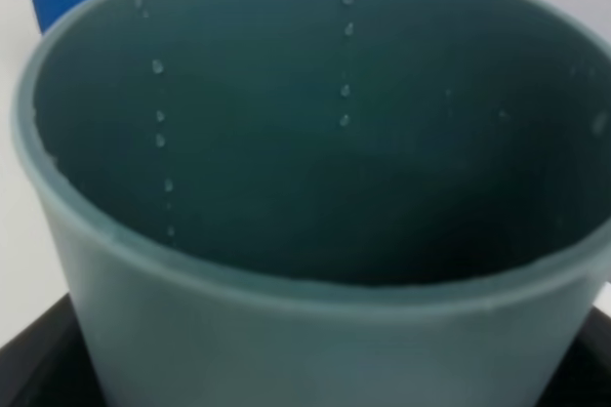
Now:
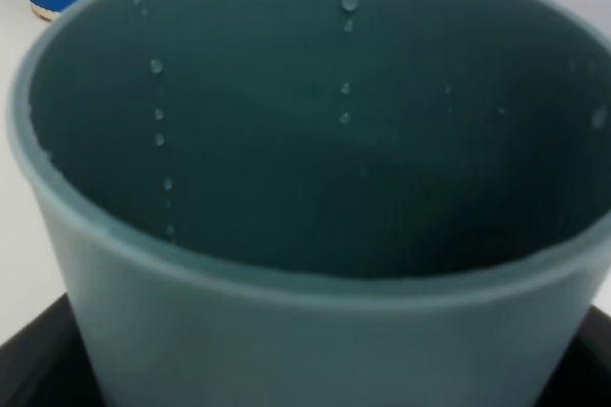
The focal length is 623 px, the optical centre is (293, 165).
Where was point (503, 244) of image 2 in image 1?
moved
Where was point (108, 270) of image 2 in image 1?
on the gripper
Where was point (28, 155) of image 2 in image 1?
moved
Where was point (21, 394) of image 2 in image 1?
on the gripper
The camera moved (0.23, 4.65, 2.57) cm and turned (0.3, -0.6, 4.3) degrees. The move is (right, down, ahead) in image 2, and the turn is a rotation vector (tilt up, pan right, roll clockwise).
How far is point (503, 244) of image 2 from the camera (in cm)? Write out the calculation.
In image 1: it moved, so can't triangulate
Depth: about 11.1 cm
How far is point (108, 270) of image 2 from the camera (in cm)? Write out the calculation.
In image 1: it moves with the camera, so can't triangulate
Depth: about 6.2 cm
